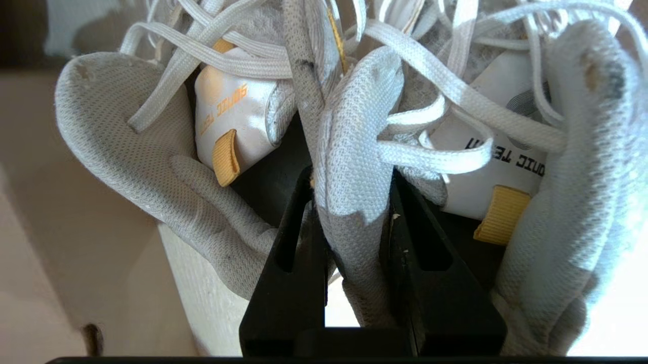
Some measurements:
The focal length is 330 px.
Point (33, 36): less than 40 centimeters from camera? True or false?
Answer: true
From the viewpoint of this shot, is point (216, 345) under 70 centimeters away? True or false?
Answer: true
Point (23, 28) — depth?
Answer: 22.8 centimeters
